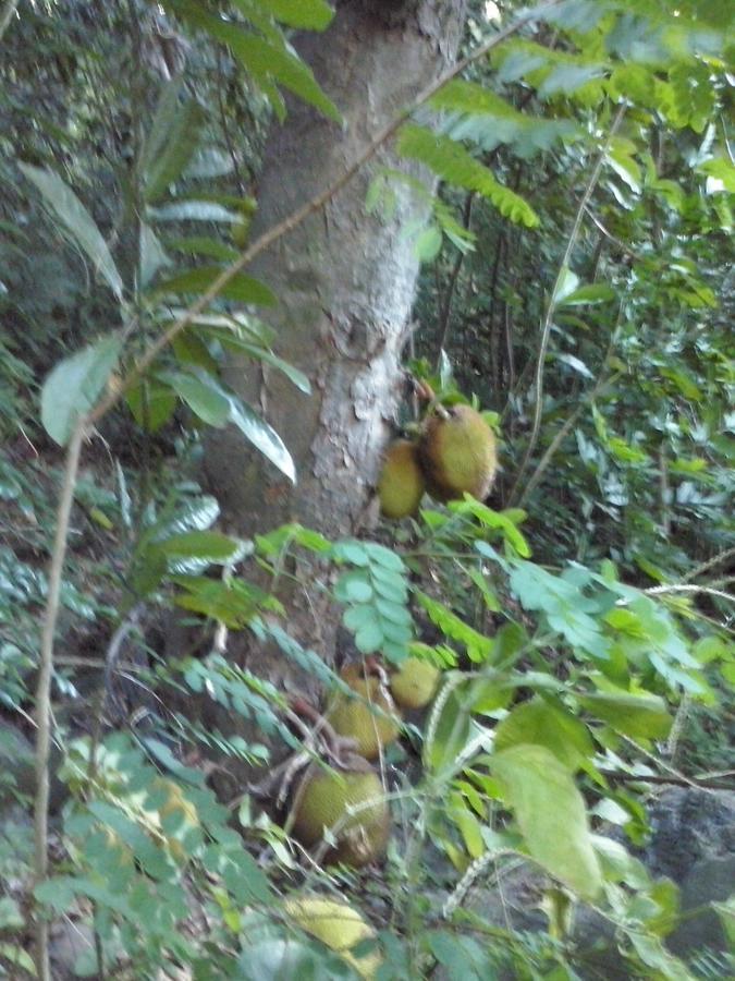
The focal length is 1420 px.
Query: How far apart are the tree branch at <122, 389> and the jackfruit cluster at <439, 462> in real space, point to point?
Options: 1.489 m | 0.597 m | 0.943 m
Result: 1.489 m
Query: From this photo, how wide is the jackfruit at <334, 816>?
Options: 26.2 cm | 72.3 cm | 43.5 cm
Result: 26.2 cm
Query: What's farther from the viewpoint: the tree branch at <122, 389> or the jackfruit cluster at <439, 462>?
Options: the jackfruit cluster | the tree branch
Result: the jackfruit cluster
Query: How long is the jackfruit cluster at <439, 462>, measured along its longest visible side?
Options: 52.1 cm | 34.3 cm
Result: 34.3 cm
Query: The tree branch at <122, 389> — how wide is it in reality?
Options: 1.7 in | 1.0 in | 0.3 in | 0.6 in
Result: 1.0 in
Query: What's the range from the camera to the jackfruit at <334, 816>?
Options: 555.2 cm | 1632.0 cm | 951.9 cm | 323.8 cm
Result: 323.8 cm
